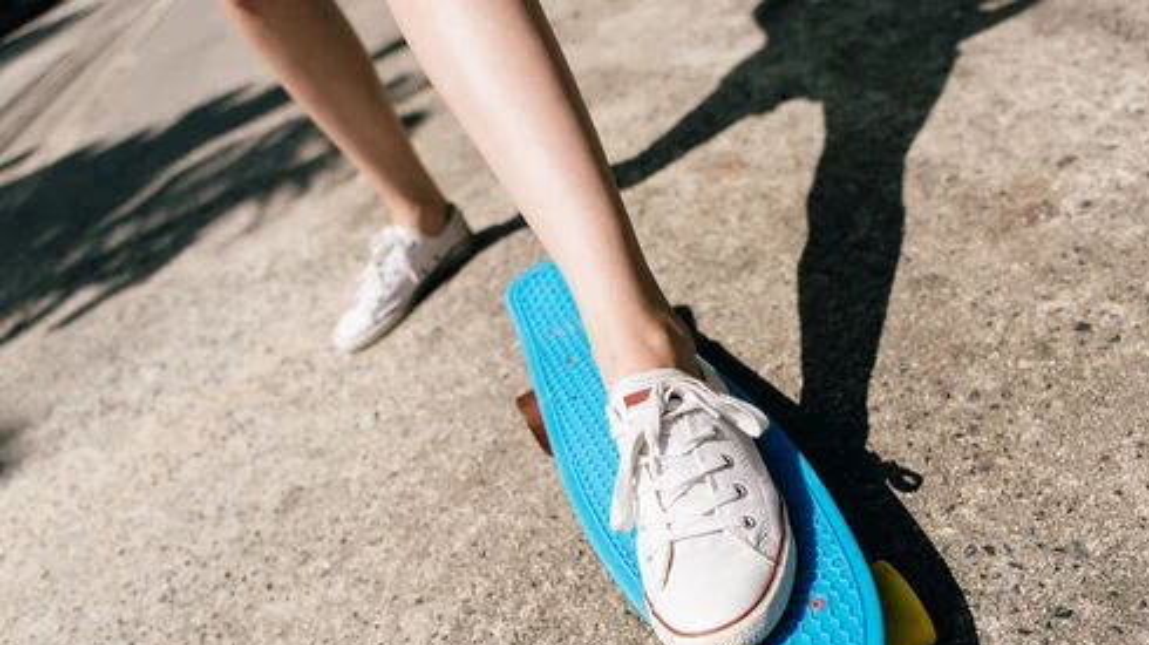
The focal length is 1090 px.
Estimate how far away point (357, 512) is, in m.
1.073
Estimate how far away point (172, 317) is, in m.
1.429
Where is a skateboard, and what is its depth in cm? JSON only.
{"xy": [826, 587], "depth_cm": 79.4}
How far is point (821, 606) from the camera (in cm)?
78.6
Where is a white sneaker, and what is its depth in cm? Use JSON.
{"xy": [699, 512], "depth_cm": 79.2}
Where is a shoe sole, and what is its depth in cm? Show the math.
Position in the image: (418, 294)
Edges: (341, 350), (477, 240)
Apparent span = sqrt((477 - 341)^2 + (350 - 240)^2) = 175 px
Real span ≈ 21.2 cm
Distance = focal length * real span / apparent span = 1090 * 21.2 / 175 = 132.0 cm
